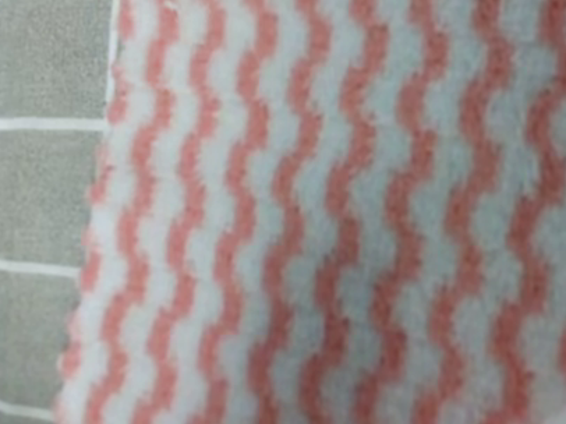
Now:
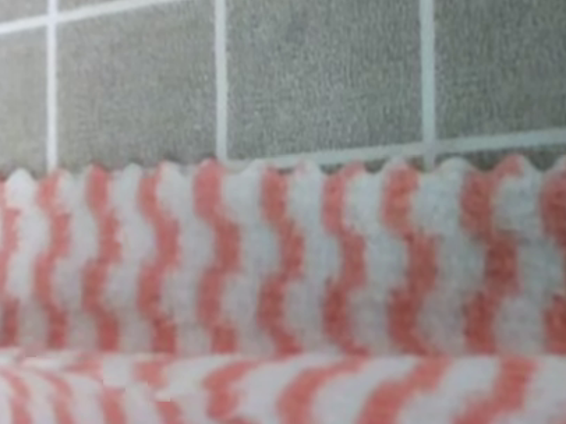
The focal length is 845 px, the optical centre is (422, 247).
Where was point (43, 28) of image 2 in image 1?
out of view
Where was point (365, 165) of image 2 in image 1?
out of view
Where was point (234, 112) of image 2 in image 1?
out of view
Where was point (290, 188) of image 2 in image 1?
out of view
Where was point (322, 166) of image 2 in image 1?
out of view
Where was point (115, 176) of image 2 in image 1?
out of view
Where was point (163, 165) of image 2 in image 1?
out of view
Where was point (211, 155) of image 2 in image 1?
out of view
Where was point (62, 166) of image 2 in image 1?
out of view
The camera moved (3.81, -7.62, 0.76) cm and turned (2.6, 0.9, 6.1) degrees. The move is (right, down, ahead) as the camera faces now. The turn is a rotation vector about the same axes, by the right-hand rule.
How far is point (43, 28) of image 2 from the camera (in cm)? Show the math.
Same point in image 1: out of view, so can't triangulate
Depth by eye: about 19.8 cm
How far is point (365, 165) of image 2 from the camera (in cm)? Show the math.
Same point in image 1: out of view, so can't triangulate
Depth by eye: about 16.4 cm
